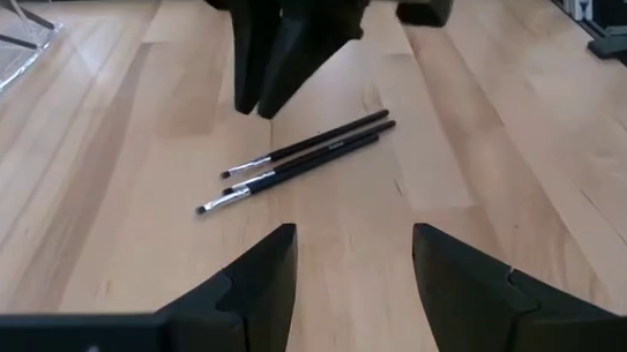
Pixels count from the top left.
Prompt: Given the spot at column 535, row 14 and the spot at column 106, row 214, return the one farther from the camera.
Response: The spot at column 535, row 14

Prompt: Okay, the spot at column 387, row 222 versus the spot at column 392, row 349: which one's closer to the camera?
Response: The spot at column 392, row 349

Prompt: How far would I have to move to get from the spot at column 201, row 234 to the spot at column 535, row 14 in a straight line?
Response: Around 0.440 m

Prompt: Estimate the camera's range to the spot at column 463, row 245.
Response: Around 0.087 m

